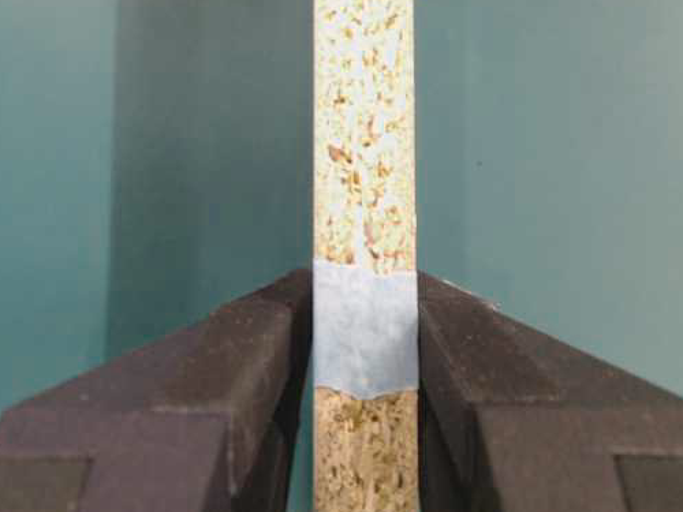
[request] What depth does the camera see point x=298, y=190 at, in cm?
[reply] 18.7 cm
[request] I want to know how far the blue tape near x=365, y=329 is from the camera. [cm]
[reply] 15.3 cm
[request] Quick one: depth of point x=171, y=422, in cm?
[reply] 7.9 cm
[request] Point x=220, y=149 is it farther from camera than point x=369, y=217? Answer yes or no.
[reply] yes
